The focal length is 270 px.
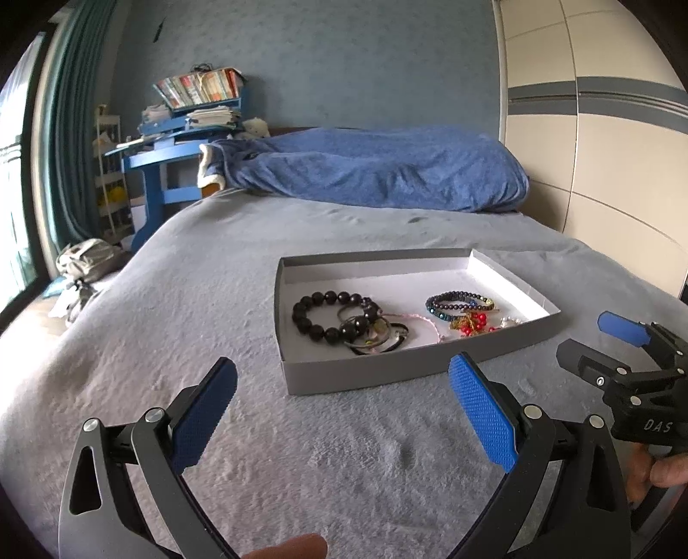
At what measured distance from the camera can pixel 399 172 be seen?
95.2cm

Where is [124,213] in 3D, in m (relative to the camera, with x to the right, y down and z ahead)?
(-1.627, -0.523, 1.414)

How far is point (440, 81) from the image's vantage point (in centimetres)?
140.3

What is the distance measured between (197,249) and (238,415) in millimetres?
361

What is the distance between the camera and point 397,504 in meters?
0.107

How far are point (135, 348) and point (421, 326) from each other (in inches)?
11.48

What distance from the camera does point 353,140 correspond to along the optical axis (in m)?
1.086

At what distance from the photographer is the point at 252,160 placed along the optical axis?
920 mm

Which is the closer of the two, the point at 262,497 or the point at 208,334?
the point at 262,497

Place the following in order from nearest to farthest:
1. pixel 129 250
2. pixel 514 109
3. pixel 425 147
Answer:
1. pixel 425 147
2. pixel 129 250
3. pixel 514 109

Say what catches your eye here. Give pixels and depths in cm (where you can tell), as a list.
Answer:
- shallow grey tray (387, 374): 18.5 cm
- black bead bracelet (320, 314)
- bag (88, 260)
- rumpled blue blanket (374, 172): 94.0 cm
- dark blue-purple bead bracelet (456, 303)
- thin pink cord (424, 320)

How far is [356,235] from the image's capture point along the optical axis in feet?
1.751

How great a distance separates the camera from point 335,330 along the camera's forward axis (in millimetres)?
233

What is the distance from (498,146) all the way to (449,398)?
1.202 metres

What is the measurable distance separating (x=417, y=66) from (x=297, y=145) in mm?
1173

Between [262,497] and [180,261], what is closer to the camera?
[262,497]

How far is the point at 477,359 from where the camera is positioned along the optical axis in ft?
0.673

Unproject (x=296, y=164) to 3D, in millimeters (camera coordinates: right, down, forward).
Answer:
(-183, -460, 938)
